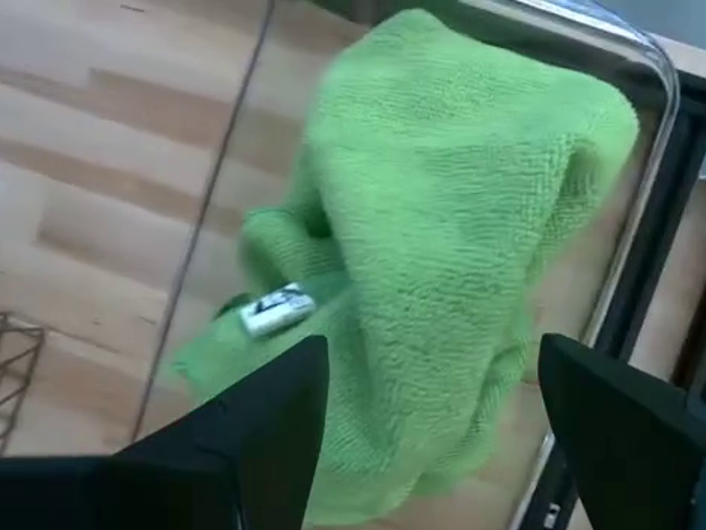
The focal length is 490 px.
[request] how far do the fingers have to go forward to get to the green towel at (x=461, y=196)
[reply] 6.0 centimeters
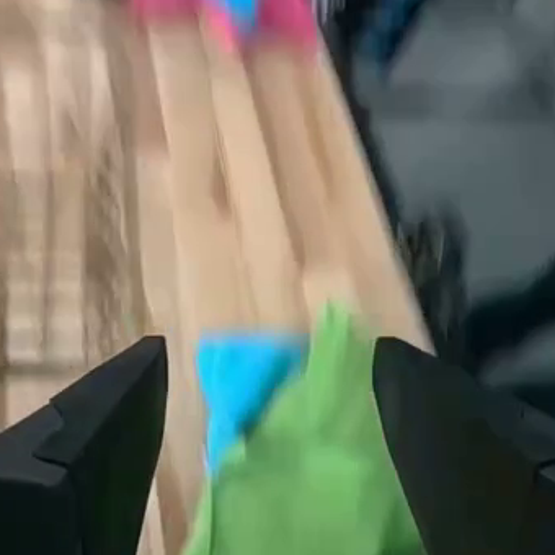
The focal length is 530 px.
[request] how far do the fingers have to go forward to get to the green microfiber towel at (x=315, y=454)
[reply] 17.8 centimeters
